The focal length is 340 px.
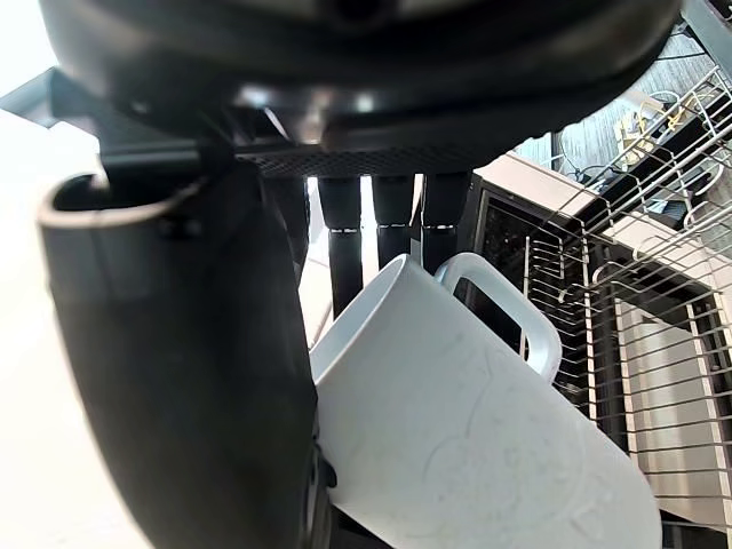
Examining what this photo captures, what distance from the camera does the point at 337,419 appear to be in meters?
0.079

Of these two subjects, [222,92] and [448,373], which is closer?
[222,92]

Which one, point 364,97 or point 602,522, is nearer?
point 364,97

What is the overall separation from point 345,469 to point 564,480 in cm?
5.6

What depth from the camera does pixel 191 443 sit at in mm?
45

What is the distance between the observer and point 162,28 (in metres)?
0.040

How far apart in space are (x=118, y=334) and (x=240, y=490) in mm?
28

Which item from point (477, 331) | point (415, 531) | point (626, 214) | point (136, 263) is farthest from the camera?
point (626, 214)

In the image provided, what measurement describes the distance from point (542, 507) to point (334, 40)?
10.3 cm

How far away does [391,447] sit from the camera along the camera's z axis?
0.254 feet

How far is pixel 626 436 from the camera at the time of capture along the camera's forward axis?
0.445 m

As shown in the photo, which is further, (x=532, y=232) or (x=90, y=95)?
(x=532, y=232)

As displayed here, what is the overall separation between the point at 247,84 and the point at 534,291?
1.859 ft

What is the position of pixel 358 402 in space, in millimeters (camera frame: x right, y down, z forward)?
(-3, 29, 81)

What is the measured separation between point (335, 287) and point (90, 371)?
0.094 meters

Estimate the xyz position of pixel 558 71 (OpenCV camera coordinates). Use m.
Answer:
(0.026, -0.029, 0.048)

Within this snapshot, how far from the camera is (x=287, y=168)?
0.072m

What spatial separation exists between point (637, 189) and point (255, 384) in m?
0.647

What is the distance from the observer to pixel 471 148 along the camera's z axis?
63 mm

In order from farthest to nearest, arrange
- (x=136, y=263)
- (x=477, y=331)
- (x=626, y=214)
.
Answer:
(x=626, y=214) > (x=477, y=331) > (x=136, y=263)

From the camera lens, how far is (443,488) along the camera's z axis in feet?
0.251

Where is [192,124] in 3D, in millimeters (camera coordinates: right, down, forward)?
(-25, -22, 49)

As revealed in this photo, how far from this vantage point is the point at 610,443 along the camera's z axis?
100 millimetres
